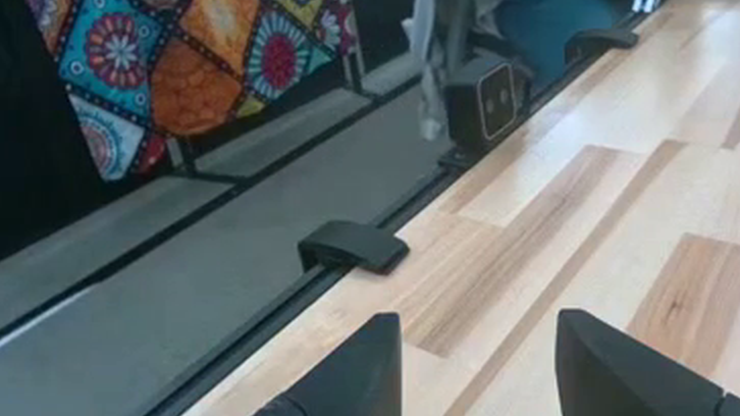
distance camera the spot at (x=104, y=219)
2.10 m, roughly.
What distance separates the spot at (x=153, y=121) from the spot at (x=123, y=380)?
roughly 0.95 m
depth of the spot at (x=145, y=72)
2.08 m or so.
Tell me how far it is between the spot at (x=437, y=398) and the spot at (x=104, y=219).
They're about 2.02 m apart.
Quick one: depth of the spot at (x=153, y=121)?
Estimated at 2.15 m.
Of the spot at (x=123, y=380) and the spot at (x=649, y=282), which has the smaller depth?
The spot at (x=649, y=282) is the nearer one.
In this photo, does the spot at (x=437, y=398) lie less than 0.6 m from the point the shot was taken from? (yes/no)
yes
